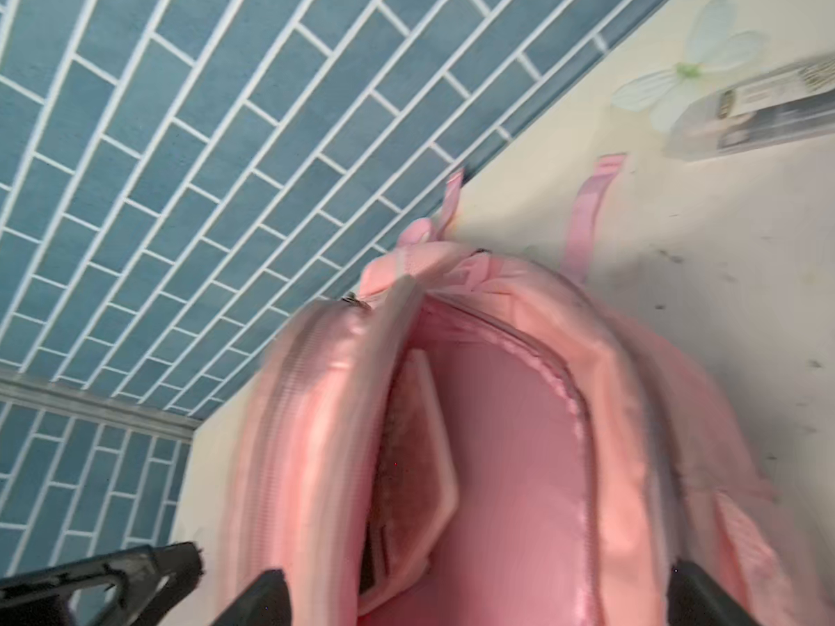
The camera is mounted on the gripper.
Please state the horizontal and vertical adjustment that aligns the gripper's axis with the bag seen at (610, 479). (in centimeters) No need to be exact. 6 centimeters right, 6 centimeters down
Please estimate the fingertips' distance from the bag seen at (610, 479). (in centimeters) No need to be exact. 12 centimeters
